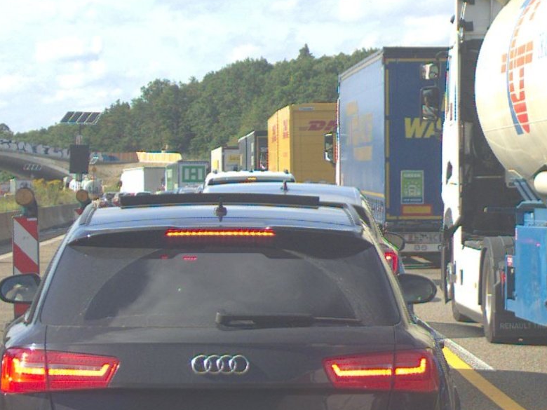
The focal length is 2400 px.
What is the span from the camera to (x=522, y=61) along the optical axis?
22417mm

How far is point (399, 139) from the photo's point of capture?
42684mm

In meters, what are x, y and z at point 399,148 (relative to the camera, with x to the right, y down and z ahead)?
(2.24, -0.99, 42.79)

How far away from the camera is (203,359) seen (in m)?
8.46

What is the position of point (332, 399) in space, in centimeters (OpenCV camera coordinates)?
(21, 68, 848)

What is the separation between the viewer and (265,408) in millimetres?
8498

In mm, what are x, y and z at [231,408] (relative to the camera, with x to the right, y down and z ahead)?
(-146, 713, 8454)

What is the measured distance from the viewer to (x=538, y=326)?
75.2 feet

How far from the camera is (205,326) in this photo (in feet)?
27.9

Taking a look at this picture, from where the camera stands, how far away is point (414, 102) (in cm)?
4223

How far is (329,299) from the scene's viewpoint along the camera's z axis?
8618mm

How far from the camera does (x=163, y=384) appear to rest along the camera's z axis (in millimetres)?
8488
